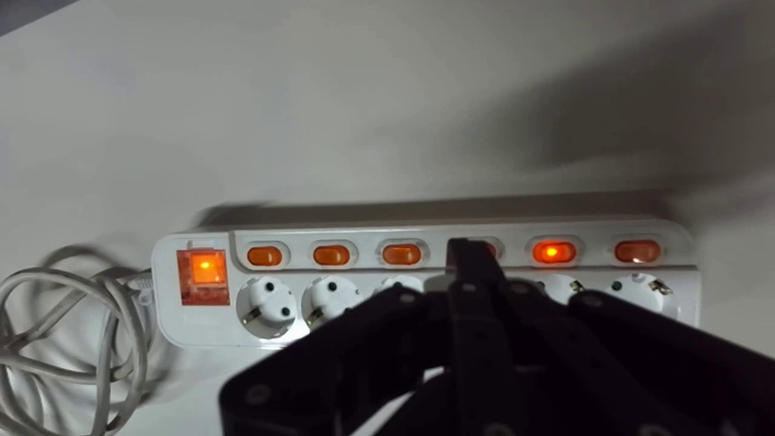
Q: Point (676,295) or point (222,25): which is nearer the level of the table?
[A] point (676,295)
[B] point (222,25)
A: [B]
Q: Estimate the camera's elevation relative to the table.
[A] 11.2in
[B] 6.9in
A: [A]
